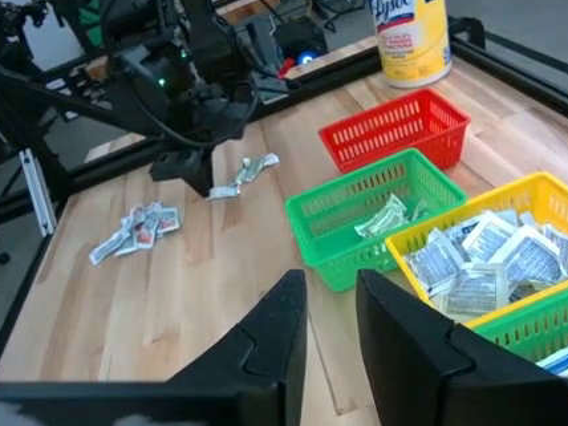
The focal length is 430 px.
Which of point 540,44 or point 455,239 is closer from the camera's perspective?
point 455,239

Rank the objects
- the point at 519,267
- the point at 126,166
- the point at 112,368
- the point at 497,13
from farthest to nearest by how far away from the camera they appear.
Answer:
the point at 497,13, the point at 126,166, the point at 112,368, the point at 519,267

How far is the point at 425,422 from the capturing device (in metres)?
0.070

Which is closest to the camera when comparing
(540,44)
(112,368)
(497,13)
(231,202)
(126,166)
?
(112,368)

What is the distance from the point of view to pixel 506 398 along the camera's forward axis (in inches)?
1.91

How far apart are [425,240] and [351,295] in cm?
8.7

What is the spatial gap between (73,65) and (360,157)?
163.4cm

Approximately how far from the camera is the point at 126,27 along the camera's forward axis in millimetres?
481

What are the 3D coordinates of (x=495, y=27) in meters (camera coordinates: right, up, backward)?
(1.424, 1.248, -2.835)

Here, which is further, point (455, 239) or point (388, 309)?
point (455, 239)

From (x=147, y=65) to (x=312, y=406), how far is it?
364 millimetres

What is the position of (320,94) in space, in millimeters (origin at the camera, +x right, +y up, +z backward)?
(67, 212, -774)

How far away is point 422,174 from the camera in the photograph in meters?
0.438

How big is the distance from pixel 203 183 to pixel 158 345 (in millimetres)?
230

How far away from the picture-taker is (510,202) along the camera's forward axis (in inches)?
14.47

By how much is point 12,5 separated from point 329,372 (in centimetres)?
207.6

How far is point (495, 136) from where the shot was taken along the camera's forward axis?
0.516 m

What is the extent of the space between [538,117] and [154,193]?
0.558 metres

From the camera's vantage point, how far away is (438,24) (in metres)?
0.619

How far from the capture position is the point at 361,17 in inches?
141.95

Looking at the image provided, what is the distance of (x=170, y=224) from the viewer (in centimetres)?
59.6

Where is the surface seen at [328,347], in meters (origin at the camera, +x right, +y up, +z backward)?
(0.039, -0.116, -0.370)

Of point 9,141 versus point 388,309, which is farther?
point 9,141
